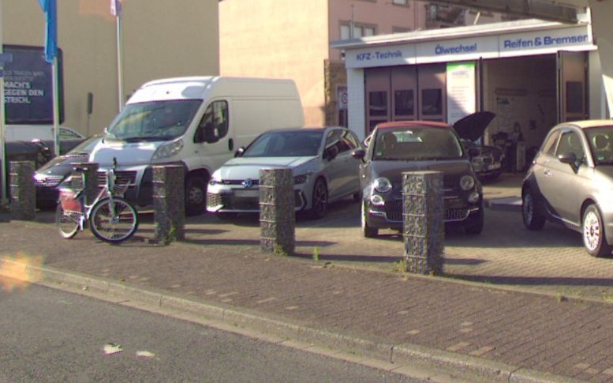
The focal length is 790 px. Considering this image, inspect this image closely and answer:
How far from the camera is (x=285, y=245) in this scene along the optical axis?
374 inches

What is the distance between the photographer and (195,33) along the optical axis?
35894 mm

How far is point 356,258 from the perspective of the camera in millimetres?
9270

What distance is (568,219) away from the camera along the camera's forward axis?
9.45 meters

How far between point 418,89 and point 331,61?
725 inches

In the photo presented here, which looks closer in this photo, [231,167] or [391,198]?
[391,198]

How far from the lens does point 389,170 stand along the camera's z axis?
405 inches

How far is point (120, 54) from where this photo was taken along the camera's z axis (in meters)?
33.4

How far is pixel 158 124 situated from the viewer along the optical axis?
15.9 metres

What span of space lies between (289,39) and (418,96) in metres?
21.1

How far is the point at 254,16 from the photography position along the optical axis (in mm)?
45363

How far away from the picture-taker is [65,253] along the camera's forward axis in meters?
10.9

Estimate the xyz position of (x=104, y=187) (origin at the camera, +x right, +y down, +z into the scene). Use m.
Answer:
(-2.75, -0.08, 11.58)

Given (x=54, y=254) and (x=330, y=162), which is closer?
(x=54, y=254)

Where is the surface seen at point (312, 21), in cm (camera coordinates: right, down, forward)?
(34, -874, 4174)

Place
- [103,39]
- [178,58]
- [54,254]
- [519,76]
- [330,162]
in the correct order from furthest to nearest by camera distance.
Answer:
[178,58] > [103,39] > [519,76] > [330,162] > [54,254]

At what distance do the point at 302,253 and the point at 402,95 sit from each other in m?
17.9

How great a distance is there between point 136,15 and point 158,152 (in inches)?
849

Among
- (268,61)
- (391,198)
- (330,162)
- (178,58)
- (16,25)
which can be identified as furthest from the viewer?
(268,61)

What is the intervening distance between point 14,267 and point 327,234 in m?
3.84

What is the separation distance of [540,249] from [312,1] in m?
34.2

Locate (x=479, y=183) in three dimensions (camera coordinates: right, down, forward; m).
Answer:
(2.26, -0.09, 10.10)

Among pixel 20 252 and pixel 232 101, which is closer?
pixel 20 252
